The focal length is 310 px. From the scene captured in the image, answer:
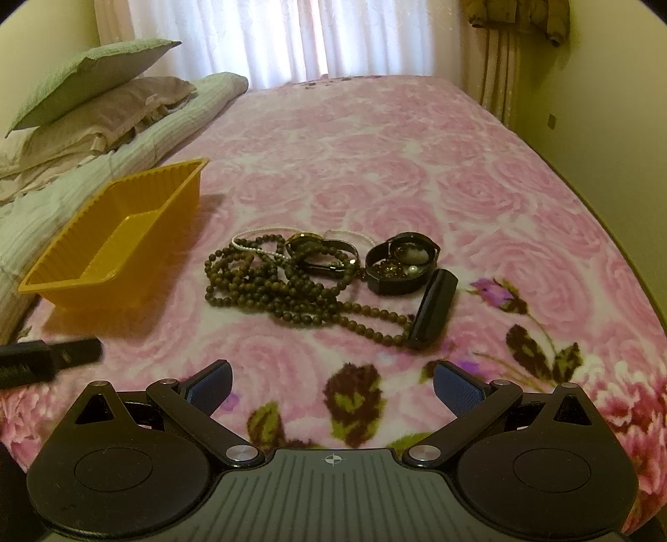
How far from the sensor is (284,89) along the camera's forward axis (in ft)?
3.504

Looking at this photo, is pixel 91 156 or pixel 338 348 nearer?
pixel 338 348

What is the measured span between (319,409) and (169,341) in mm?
150

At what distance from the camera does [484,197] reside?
13.76 inches

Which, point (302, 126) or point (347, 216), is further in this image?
point (302, 126)

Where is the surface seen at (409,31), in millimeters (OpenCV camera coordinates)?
(440, -1453, 1281)

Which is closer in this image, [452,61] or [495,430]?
[495,430]

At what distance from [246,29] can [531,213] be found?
190.6cm

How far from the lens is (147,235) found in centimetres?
27.1

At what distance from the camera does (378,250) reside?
271 mm

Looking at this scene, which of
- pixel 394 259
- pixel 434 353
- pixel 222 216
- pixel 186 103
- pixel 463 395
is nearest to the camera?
pixel 463 395

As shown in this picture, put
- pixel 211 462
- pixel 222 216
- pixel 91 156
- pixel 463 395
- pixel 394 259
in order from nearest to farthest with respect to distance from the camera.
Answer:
pixel 211 462 < pixel 463 395 < pixel 394 259 < pixel 222 216 < pixel 91 156

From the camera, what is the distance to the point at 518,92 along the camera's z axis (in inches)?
55.09

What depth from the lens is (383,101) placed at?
2.532ft

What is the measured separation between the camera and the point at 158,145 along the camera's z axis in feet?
1.934

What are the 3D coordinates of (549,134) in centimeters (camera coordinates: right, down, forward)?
(134.3, -94.4, 140.5)

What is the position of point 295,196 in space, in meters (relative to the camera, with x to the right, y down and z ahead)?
(-0.049, -0.121, 0.402)

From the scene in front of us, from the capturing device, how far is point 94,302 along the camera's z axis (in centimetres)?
26.2

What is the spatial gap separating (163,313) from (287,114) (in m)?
0.722

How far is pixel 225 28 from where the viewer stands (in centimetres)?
131.0

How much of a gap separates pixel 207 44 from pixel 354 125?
5.248ft

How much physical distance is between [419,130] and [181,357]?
584 millimetres

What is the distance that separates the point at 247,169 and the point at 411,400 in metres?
0.464
